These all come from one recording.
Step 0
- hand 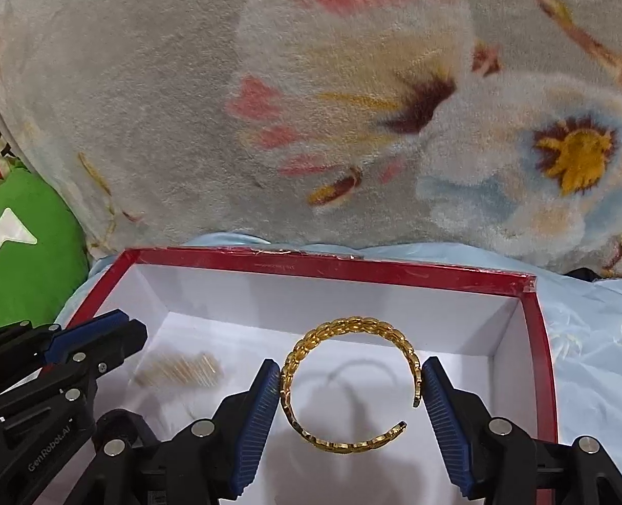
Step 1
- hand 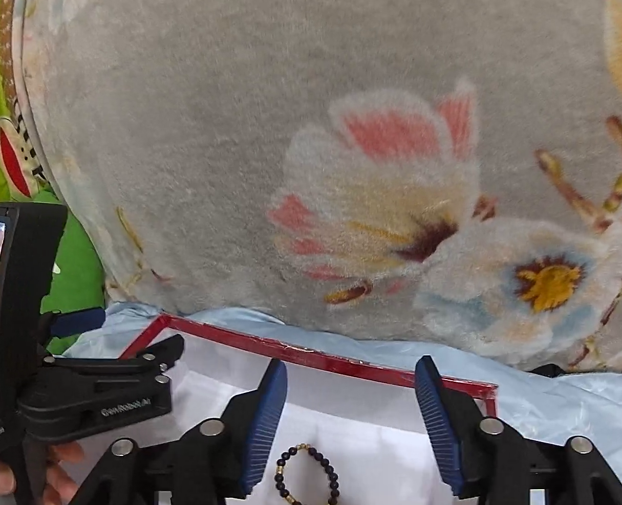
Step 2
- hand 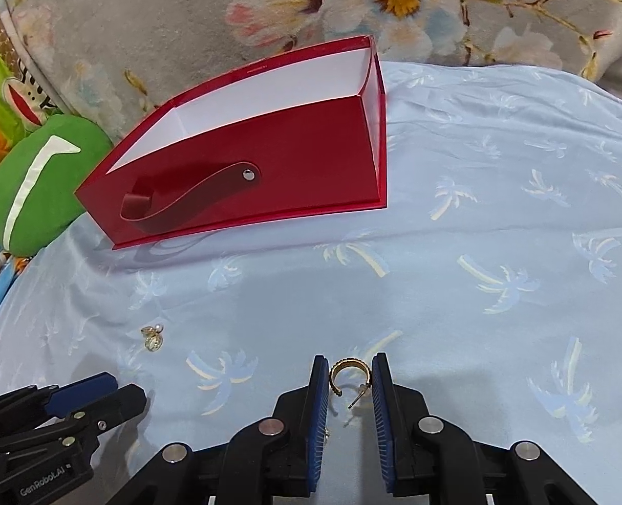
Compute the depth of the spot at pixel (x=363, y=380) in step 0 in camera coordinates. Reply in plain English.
Close to 215 millimeters.
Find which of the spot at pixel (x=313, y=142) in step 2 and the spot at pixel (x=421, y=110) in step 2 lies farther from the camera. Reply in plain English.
The spot at pixel (x=421, y=110) in step 2 is more distant.
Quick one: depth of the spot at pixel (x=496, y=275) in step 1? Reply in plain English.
244 millimeters or so.
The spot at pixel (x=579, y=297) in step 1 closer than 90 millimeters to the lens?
No.
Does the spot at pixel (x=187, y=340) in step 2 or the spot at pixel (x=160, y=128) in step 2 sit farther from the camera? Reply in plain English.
Probably the spot at pixel (x=160, y=128) in step 2.
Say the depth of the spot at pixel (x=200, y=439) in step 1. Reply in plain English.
About 69 millimeters from the camera.
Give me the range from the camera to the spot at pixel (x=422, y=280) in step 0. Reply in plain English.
Roughly 175 millimeters from the viewpoint.
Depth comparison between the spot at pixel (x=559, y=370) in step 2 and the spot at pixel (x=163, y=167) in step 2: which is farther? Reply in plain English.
That would be the spot at pixel (x=163, y=167) in step 2.
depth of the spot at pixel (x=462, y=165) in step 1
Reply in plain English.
About 203 millimeters from the camera.
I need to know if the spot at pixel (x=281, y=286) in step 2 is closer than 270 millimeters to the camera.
Yes.
